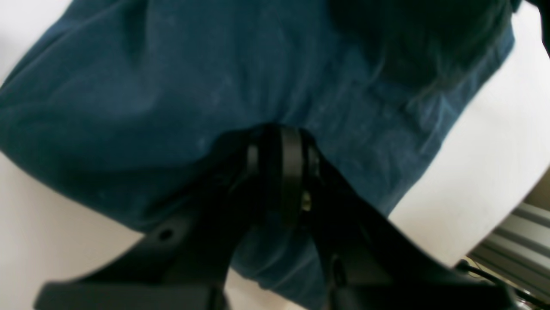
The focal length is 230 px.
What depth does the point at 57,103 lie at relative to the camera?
0.278ft

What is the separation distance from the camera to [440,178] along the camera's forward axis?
6.27 inches

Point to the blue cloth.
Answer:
(172, 86)

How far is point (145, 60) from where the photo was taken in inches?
3.55

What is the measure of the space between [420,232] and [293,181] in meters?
0.131

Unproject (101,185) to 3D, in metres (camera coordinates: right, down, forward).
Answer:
(-0.075, 0.012, 0.097)

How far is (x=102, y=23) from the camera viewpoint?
8.6 centimetres

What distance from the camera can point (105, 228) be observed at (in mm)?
110

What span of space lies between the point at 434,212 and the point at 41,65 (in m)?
0.224

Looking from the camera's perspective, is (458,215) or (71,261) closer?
(71,261)

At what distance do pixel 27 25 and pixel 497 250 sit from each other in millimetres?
371

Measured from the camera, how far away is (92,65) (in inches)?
3.40

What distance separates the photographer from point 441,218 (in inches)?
6.59

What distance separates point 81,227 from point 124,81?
72mm

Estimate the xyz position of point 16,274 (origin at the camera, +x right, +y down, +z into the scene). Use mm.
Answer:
(-122, 54, 105)

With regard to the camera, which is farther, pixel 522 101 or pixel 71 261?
pixel 522 101

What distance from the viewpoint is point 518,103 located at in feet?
0.542
